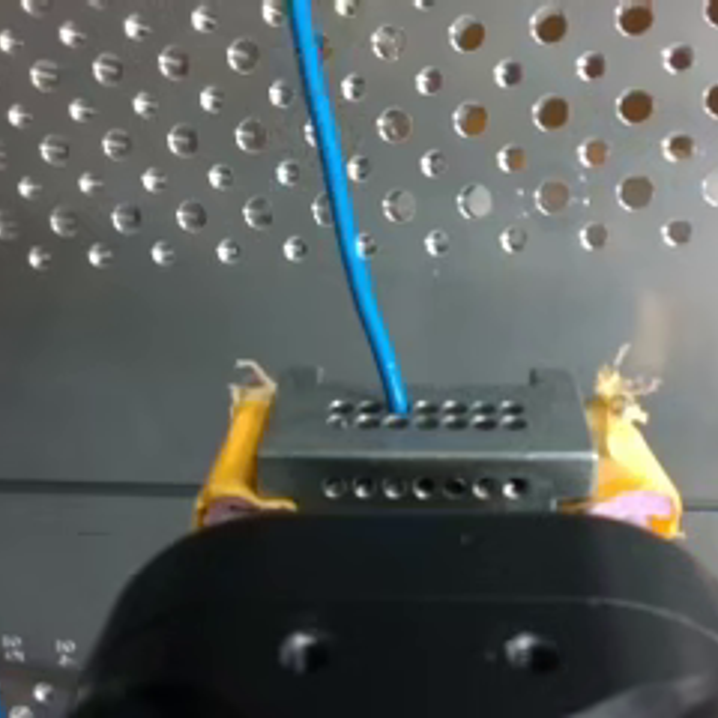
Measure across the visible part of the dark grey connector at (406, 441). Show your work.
Real size ≈ 4.1 cm
Opposite edges: (264, 441), (590, 441)
Size in pixels = 590 - 264 = 326 px
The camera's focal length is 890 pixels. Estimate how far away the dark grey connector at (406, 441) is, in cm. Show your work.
Distance from the camera = focal length * real size / size in pixels = 890 * 4.1 / 326 = 11.2 cm
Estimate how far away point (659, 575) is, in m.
0.080
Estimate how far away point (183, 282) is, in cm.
25.4
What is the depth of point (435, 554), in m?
0.081
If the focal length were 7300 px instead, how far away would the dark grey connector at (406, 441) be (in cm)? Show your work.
Distance from the camera = focal length * real size / size in pixels = 7300 * 4.1 / 326 = 91.8 cm
